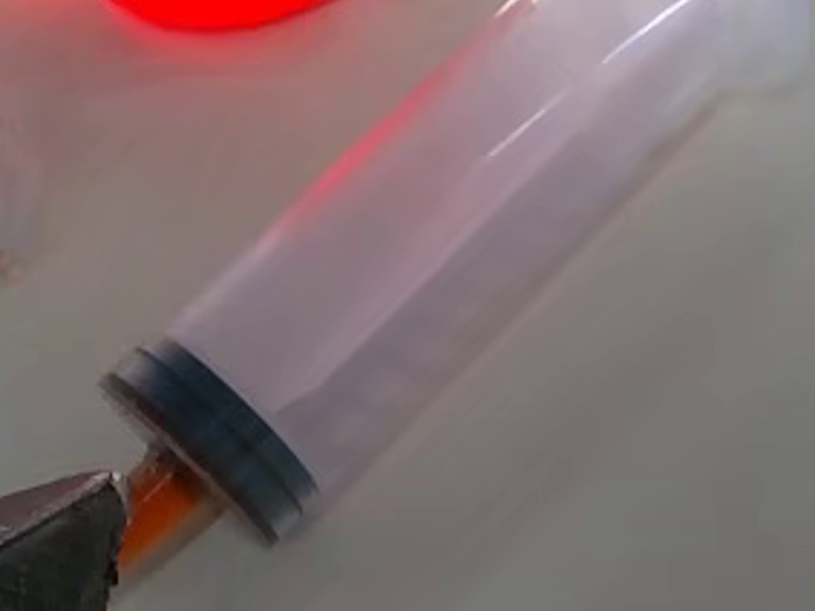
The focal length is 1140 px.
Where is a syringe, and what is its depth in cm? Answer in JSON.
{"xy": [277, 387], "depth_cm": 16.8}
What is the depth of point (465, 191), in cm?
18.3
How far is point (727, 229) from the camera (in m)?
0.18
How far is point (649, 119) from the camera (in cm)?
19.7
